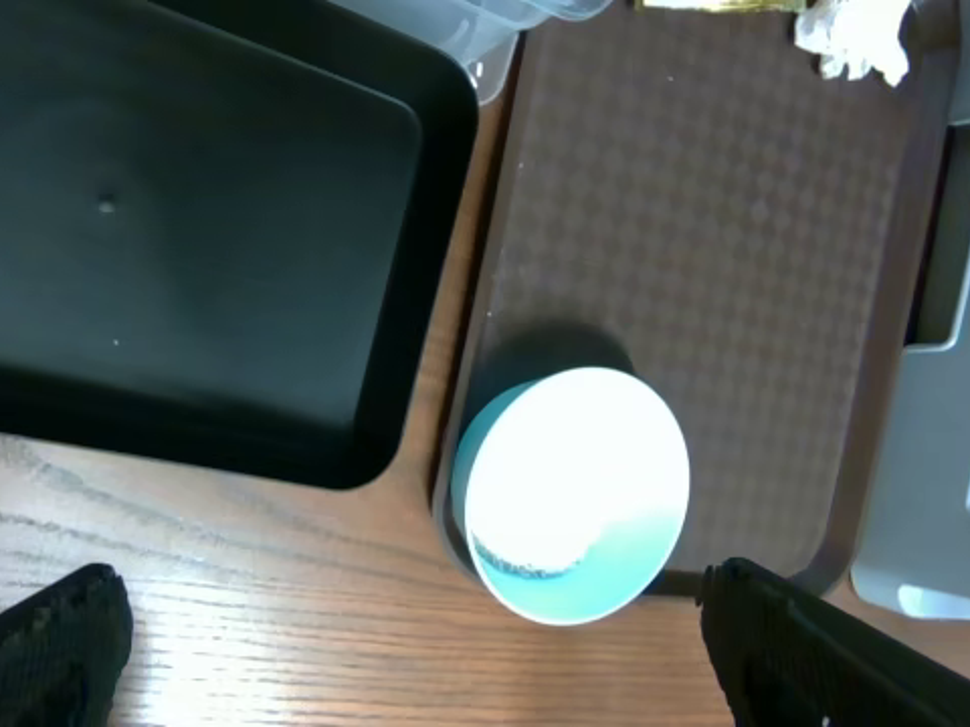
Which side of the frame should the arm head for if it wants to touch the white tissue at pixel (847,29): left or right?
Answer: right
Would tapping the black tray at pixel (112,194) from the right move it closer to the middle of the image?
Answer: no
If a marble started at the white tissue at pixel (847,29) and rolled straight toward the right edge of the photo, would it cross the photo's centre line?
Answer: no
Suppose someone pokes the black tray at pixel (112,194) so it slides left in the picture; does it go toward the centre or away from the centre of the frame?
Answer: away from the centre
